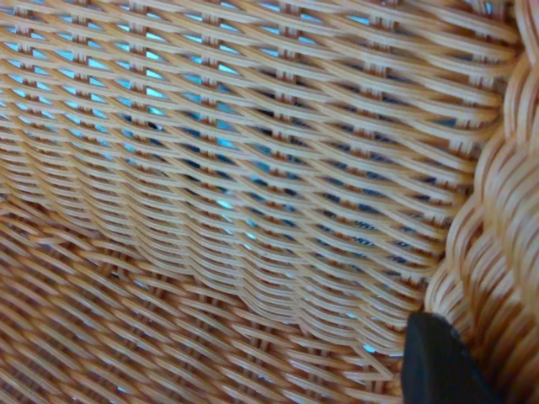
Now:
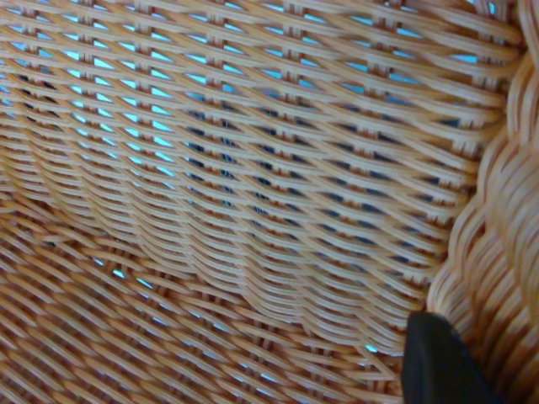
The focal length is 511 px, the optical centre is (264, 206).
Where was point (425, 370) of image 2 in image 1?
on the gripper
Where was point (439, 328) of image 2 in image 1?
on the gripper
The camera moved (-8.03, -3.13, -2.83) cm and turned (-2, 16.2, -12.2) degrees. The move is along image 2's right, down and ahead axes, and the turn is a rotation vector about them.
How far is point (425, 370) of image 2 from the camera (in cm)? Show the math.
In image 1: it moves with the camera, so can't triangulate
Estimated depth ≈ 9.7 cm
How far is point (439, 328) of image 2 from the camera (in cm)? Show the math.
In image 1: it moves with the camera, so can't triangulate
Estimated depth ≈ 11.0 cm
